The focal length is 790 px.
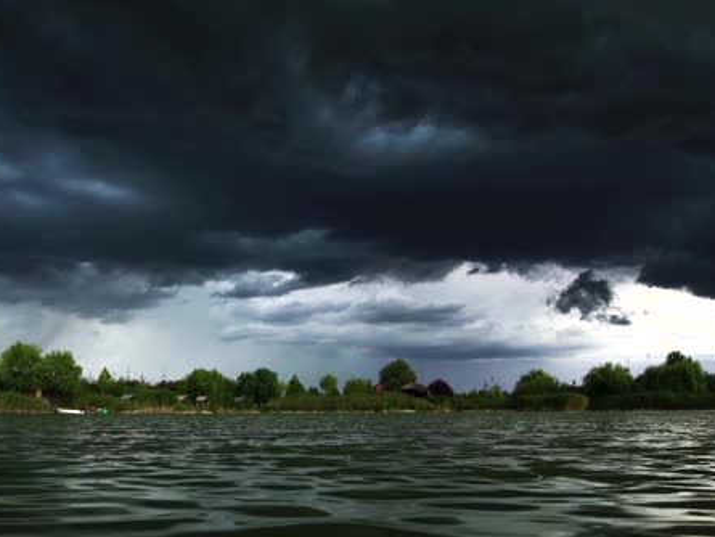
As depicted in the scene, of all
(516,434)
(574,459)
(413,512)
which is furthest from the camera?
(516,434)

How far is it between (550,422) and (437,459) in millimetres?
48313

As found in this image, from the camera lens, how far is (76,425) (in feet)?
208

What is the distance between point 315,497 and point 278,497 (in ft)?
1.94

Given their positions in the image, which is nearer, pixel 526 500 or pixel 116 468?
pixel 526 500

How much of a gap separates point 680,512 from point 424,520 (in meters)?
3.68

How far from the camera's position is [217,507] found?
11.4 metres

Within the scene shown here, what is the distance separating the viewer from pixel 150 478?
1623cm

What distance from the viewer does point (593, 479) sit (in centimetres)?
1579

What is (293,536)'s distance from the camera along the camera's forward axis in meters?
8.78

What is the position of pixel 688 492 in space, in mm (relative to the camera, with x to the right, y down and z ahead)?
(5573, 3785, 13520)

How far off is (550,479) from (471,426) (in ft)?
129

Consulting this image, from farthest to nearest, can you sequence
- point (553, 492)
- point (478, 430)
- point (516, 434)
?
point (478, 430) > point (516, 434) > point (553, 492)

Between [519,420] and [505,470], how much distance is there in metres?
58.6

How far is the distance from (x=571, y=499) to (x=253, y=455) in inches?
518

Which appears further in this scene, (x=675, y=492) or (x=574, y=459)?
(x=574, y=459)

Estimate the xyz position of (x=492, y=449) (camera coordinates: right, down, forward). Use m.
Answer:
(4.60, 6.19, 27.10)

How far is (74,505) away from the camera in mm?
11424

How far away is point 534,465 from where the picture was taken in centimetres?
1969

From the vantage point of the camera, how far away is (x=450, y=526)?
9596mm

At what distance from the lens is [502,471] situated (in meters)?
17.9

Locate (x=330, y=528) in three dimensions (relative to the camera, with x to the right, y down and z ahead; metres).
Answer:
(-0.33, 3.09, 9.35)

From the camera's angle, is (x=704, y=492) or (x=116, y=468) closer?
(x=704, y=492)
